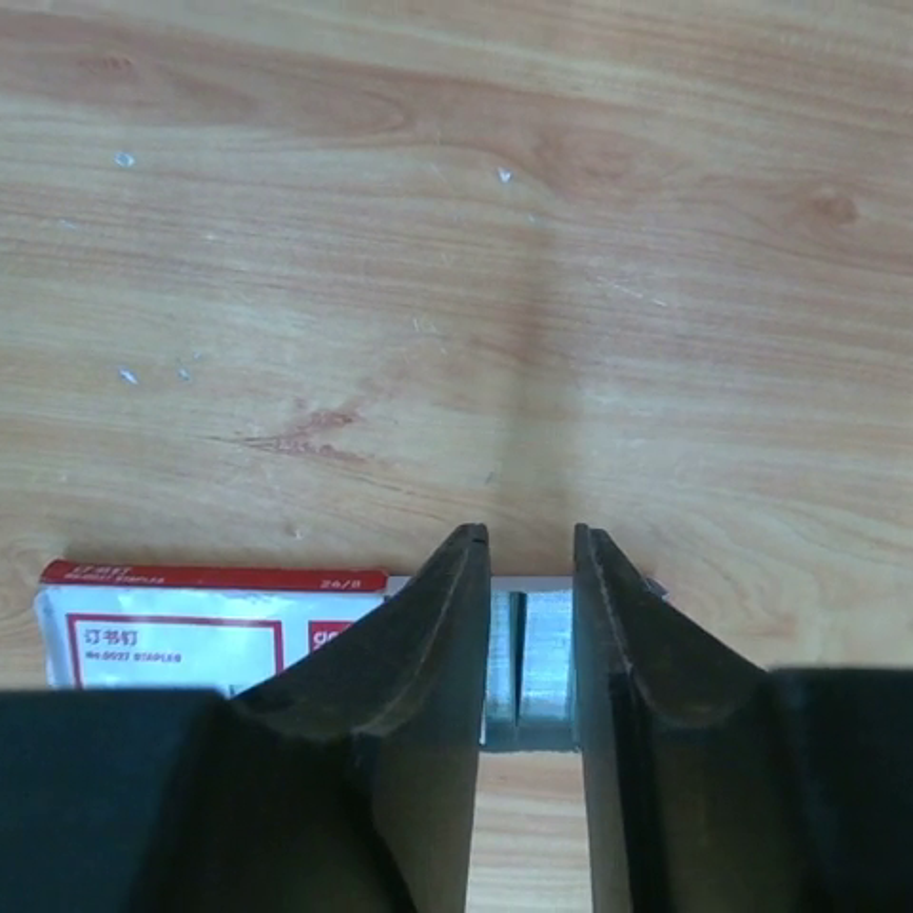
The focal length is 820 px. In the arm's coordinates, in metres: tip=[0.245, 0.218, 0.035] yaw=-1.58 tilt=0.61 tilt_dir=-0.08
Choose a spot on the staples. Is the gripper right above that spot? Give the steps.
Staples: pixel (548, 657)
Going straight down, the gripper lands at: (524, 507)
Offset right in the image ~ 0.004 m
Offset up in the image ~ -0.032 m
Image right, in the arm's axes = (cos(yaw), sin(yaw)) = (cos(-1.58), sin(-1.58)) = (-0.009, -1.000)
Image up, in the arm's axes = (-sin(yaw), cos(yaw)) = (1.000, -0.009)
Move = offset right * image right + offset up * image up = 0.004 * (-0.009, -1.000) + (-0.032) * (1.000, -0.009) = (-0.032, -0.004) m
Target = tip + move = (0.245, 0.218) + (-0.032, -0.004) = (0.213, 0.214) m
Length of the move = sqrt((-0.032)**2 + (-0.004)**2) = 0.032 m
Lined up (within 0.02 m)? 0.032 >= 0.02, so no
